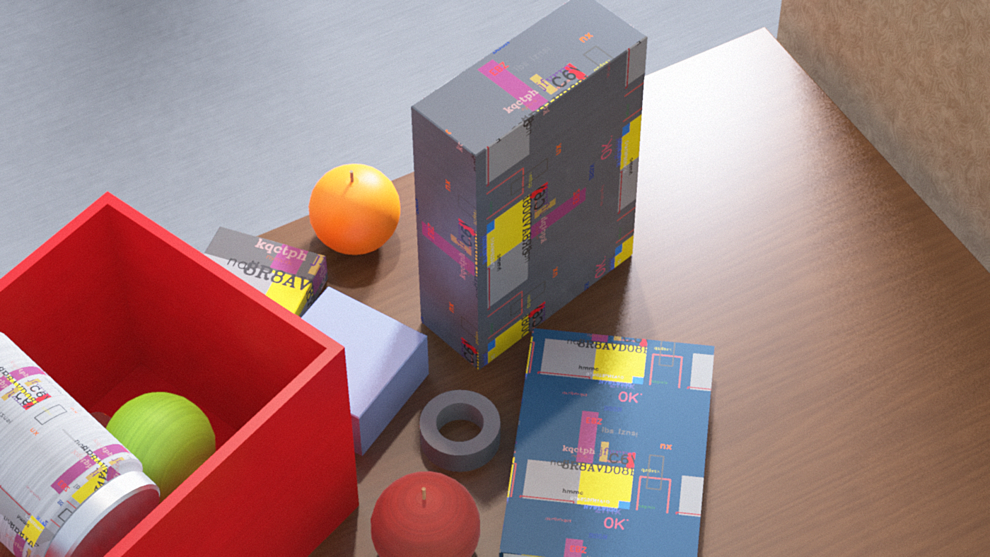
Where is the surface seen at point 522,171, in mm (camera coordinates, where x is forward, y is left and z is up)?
(1407, -18, 68)

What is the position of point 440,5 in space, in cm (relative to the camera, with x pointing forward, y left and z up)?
(285.0, 7.0, 35.2)

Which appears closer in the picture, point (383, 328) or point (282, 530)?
point (282, 530)

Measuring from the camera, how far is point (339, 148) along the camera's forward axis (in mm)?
2691

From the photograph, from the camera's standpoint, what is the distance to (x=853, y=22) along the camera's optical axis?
165.7cm

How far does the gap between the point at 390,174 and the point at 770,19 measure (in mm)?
547

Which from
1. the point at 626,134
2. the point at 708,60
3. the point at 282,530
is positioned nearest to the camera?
the point at 282,530

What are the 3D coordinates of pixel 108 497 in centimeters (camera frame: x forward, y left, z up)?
(122.9, 21.5, -12.2)

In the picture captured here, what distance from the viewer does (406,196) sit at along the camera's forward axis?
1.626 m

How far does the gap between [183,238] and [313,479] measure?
1259mm

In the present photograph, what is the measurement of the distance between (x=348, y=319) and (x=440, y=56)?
1331 millimetres

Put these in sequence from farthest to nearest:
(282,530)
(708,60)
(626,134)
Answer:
(708,60)
(626,134)
(282,530)

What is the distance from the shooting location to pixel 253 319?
1.362 metres

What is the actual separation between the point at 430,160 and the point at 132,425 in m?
0.253

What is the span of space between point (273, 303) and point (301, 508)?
13.6 centimetres

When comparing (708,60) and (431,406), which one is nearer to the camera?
(431,406)

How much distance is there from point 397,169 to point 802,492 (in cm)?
128.1

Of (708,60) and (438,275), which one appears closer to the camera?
(438,275)

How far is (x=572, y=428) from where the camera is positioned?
146.2 centimetres

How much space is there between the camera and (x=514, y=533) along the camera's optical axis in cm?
141.0

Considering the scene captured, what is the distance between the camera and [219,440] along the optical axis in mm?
1483

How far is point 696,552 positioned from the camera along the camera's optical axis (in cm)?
140.0

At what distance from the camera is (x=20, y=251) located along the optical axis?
101.86 inches
